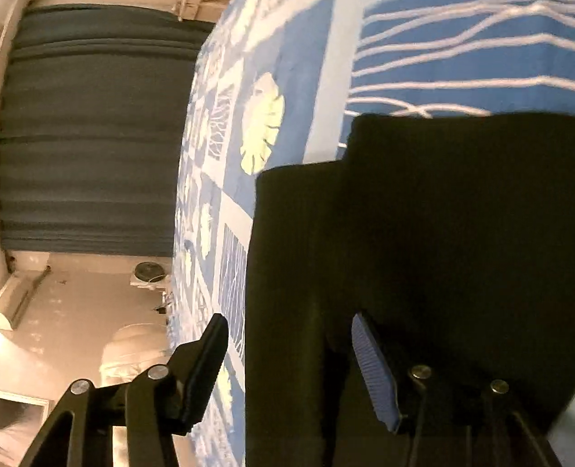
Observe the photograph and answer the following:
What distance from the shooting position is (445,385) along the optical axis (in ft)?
0.19

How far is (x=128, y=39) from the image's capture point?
76.02 inches

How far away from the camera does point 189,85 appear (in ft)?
7.83

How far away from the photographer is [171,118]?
2.44 m

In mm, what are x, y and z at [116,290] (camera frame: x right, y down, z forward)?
(-1815, 578, 2515)

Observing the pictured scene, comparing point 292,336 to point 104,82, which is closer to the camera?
point 292,336

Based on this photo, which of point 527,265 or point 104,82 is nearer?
point 527,265

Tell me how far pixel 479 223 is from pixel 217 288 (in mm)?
412

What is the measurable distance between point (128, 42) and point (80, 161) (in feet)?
4.30

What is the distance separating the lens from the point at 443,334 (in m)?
0.09

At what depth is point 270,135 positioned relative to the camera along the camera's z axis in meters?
0.25

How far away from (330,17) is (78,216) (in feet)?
10.48

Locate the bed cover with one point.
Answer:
(471,22)

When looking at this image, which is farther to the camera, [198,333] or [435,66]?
[198,333]

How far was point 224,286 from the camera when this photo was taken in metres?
0.40

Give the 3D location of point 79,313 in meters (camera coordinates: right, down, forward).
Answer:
(-2.015, 0.741, 2.066)

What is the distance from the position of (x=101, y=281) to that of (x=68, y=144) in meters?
1.55

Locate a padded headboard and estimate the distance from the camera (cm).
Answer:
(131, 353), 154.7 cm

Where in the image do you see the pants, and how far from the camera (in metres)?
(471,226), 0.082 metres

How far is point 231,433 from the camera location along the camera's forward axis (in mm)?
373
